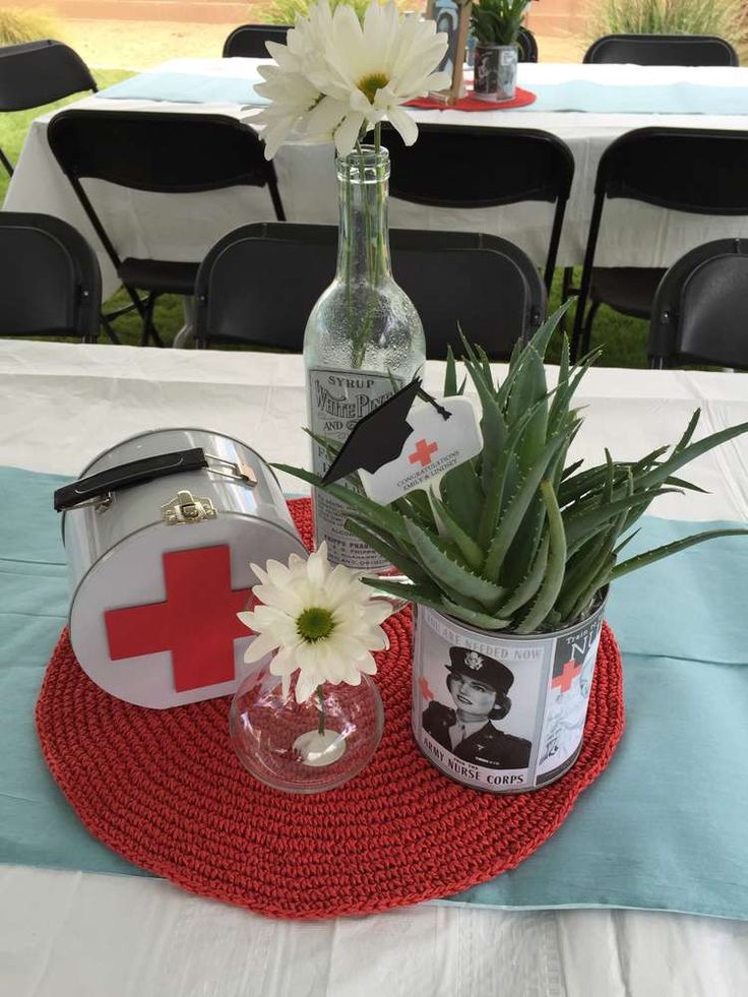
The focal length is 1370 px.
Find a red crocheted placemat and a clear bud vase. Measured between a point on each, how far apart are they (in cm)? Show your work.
Red crocheted placemat: at (297, 836), depth ≈ 84.7 cm
Clear bud vase: at (356, 340), depth ≈ 95.7 cm
Offset across the image ≈ 32.0 cm
Depth offset = 95.7 - 84.7 = 11.0 cm
Straight-line distance = sqrt(offset across the image^2 + depth offset^2) = sqrt(32.0^2 + 11.0^2) = 33.8 cm
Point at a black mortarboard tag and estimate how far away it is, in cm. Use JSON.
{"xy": [403, 437], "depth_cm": 77.5}
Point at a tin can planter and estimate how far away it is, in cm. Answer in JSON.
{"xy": [502, 699], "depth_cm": 82.2}
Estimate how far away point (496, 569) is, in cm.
79.8
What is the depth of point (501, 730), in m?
0.838
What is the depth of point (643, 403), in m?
1.338
